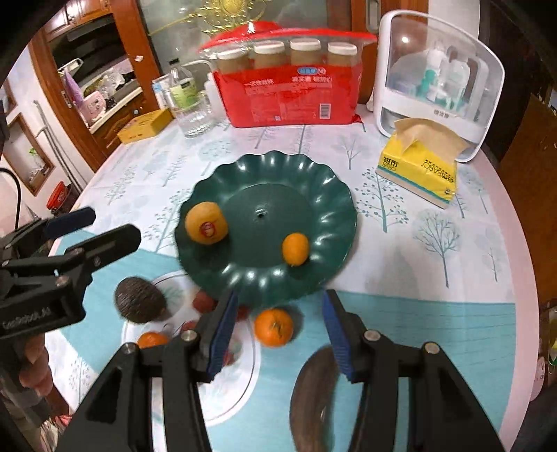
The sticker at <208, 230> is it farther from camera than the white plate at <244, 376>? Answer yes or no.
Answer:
yes
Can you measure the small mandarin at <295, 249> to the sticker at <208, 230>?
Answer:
approx. 10.5 cm
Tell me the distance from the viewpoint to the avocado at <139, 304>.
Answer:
approx. 19.7 cm
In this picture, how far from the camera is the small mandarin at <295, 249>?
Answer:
approx. 23.1 cm
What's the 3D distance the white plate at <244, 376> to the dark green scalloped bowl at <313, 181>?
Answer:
approx. 27.2 cm
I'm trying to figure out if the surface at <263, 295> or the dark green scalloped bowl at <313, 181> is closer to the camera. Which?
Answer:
the surface at <263, 295>
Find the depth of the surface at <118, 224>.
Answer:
approx. 33.2 cm
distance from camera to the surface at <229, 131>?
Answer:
approx. 43.5 cm
